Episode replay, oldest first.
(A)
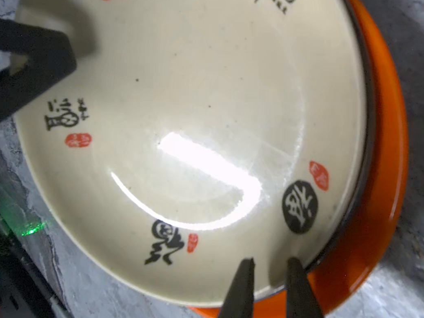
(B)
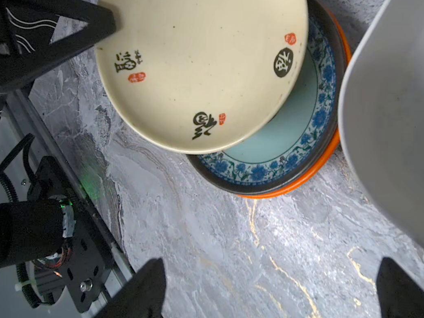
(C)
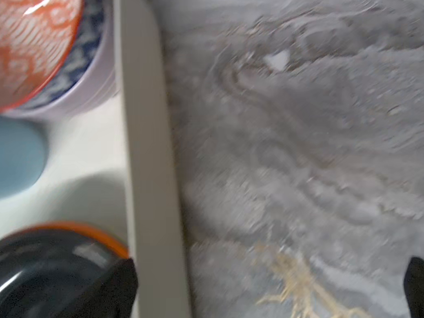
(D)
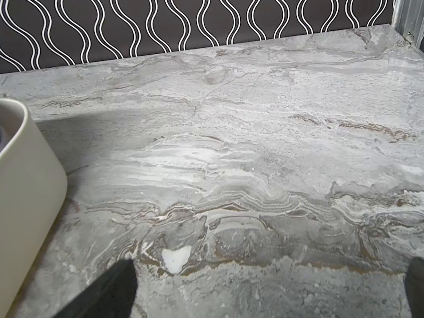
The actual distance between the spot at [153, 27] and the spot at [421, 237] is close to 447 mm.
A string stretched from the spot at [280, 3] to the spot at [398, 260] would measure 377 mm.
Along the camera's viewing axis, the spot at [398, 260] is 172 mm out.
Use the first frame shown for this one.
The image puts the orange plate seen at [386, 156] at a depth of 77 mm.
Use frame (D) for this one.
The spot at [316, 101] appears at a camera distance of 289 mm.
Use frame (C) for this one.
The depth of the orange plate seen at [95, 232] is 214 mm.
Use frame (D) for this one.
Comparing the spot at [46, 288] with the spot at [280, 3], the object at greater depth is the spot at [280, 3].
